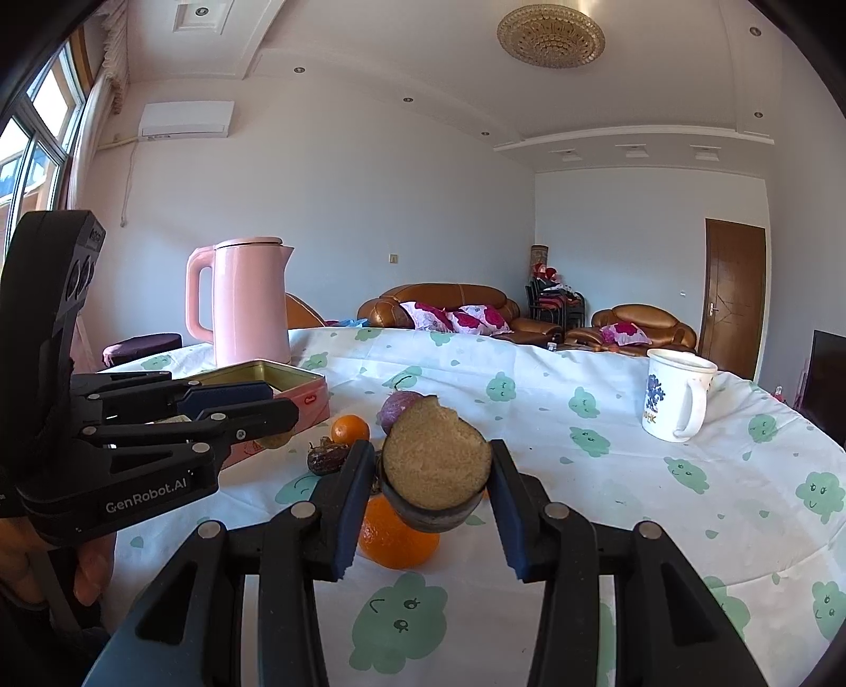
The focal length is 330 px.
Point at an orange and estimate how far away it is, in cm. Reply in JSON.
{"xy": [348, 428], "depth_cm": 27.3}
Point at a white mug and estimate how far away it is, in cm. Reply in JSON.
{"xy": [680, 378], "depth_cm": 28.0}
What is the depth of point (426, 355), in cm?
52.3
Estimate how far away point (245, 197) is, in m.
2.051
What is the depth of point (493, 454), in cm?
10.1
